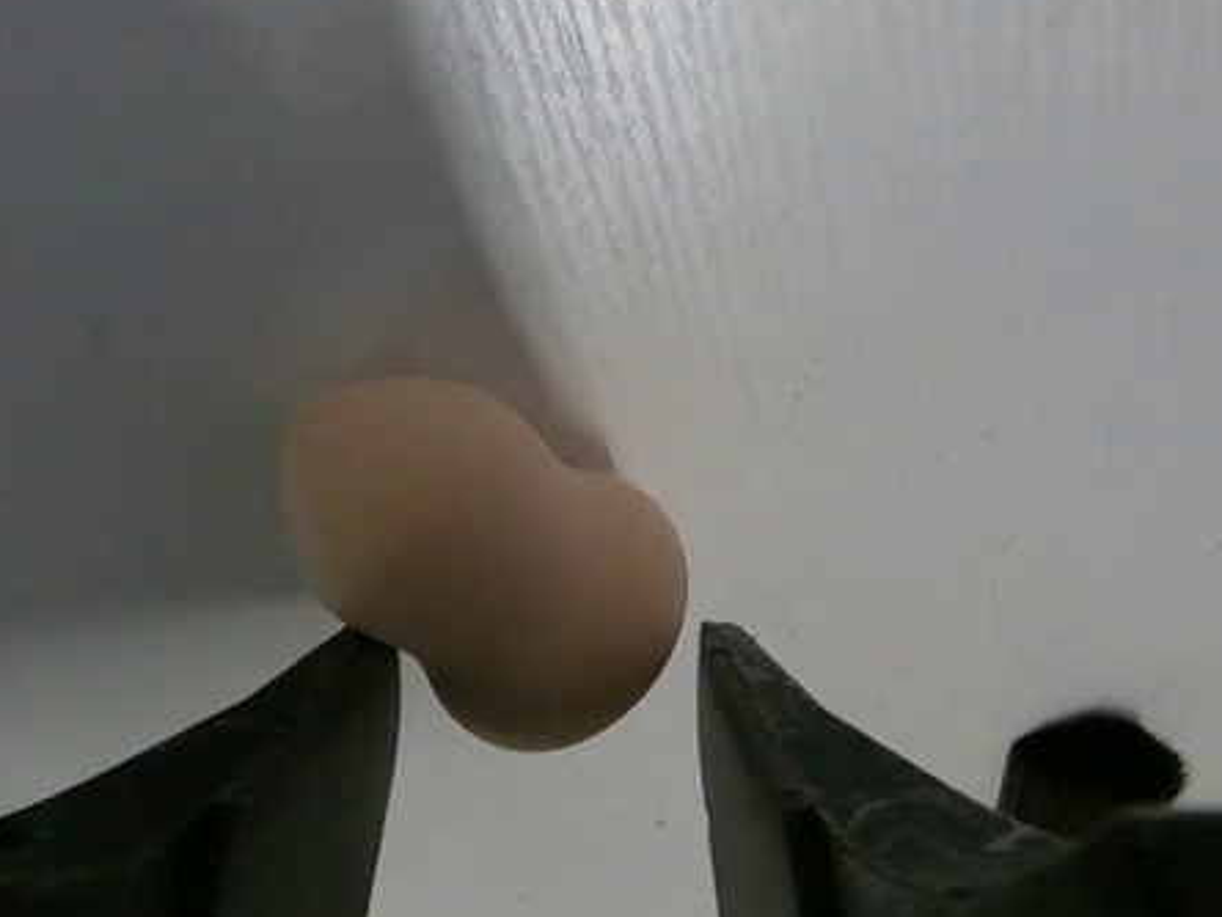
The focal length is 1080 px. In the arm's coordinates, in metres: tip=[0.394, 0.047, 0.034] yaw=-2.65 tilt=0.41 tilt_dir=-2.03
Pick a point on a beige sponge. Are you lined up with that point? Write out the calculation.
Beige sponge: at (483, 563)
Where the gripper would land: (545, 644)
Error right in the picture ≈ -0.011 m
Error up in the picture ≈ 0.026 m
Picture right, in the arm's axes = (cos(yaw), sin(yaw)) = (cos(-2.65), sin(-2.65)) = (-0.882, -0.472)
Picture up, in the arm's axes = (-sin(yaw), cos(yaw)) = (0.472, -0.882)
Move = error right × picture right + error up × picture up = -0.011 × (-0.882, -0.472) + 0.026 × (0.472, -0.882) = (0.022, -0.018) m
Goal = tip + move = (0.394, 0.047) + (0.022, -0.018) = (0.416, 0.029) m
Distance to move = √(0.022² + (-0.018)²) = 0.028 m
Lined up (within 0.02 m)? 0.028 ≥ 0.02, so no
